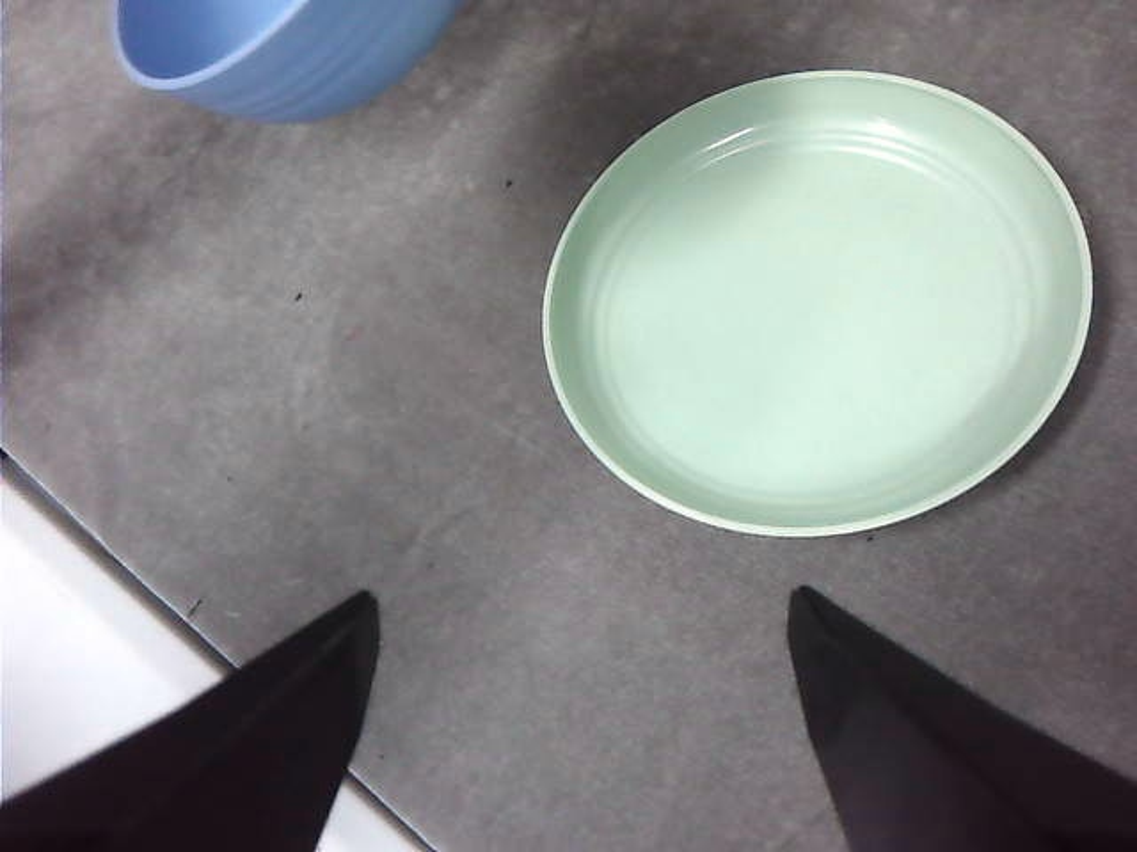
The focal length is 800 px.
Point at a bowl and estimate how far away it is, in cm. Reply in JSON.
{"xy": [267, 54], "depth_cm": 23.7}
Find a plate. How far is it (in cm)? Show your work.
Pixel: (818, 302)
Edges: (544, 304), (1091, 304)
Apparent size = 1091 − 544 = 547 px
Real size ≈ 20.1 cm
Distance from the camera = focal length × real size ÷ apparent size = 800 × 20.1 ÷ 547 = 29.4 cm
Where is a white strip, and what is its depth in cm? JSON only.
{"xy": [109, 710], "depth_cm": 35.0}
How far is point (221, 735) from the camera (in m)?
0.081
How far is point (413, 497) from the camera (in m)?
0.349
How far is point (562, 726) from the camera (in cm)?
29.5
